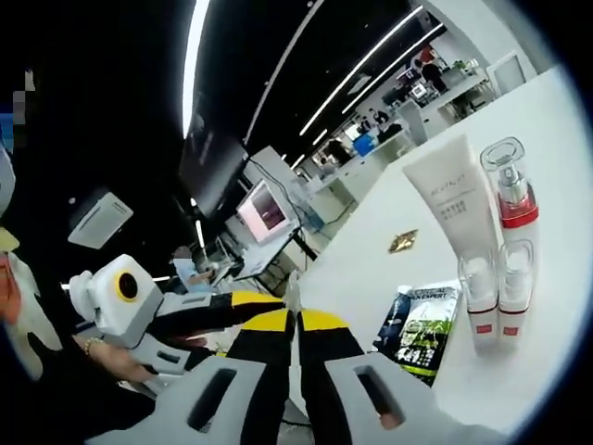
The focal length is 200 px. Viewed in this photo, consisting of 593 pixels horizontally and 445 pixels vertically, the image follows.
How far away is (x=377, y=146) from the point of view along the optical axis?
7.774 ft

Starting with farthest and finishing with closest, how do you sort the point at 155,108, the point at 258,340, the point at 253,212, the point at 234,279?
1. the point at 155,108
2. the point at 253,212
3. the point at 234,279
4. the point at 258,340

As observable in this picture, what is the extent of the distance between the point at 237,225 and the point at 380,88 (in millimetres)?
5442

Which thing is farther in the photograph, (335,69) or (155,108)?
(335,69)

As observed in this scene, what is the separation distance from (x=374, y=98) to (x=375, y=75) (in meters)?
0.76

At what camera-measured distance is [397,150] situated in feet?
7.66

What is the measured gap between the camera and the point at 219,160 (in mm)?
724

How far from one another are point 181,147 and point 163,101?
1000 mm

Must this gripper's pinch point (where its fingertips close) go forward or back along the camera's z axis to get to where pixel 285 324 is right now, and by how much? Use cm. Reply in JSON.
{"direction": "back", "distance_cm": 3.9}

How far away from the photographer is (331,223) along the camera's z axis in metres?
3.91

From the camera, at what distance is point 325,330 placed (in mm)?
80

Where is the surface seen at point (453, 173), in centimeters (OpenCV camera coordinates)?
(11.4, -3.5, 10.2)

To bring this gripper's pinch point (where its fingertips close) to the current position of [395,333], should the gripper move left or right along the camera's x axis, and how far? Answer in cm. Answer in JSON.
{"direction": "right", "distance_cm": 12.6}

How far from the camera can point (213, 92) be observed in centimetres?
215.0

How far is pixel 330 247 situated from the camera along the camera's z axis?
0.71m

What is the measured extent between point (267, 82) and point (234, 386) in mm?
3479

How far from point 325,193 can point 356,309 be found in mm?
3665

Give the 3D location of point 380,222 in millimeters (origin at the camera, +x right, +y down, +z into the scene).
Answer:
(266, -4, 563)

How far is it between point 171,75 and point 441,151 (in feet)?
8.14

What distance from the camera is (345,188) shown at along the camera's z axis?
12.317 ft

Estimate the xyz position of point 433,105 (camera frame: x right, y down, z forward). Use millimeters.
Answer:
(1848, -1564, 1752)

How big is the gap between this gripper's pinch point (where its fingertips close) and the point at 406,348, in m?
0.17

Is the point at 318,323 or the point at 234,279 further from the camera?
the point at 234,279

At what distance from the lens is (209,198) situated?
0.93 metres

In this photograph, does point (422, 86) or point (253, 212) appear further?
point (422, 86)

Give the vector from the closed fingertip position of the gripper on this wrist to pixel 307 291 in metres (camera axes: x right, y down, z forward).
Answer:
(0.028, 0.144, 0.420)

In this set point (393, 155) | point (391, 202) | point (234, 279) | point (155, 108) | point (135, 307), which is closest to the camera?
point (135, 307)
